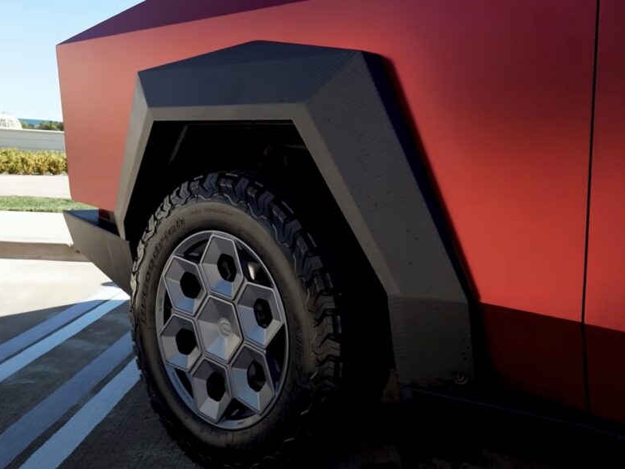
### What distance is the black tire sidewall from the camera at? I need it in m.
2.58

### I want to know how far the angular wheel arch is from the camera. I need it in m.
2.42

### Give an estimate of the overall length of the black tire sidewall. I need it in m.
0.76

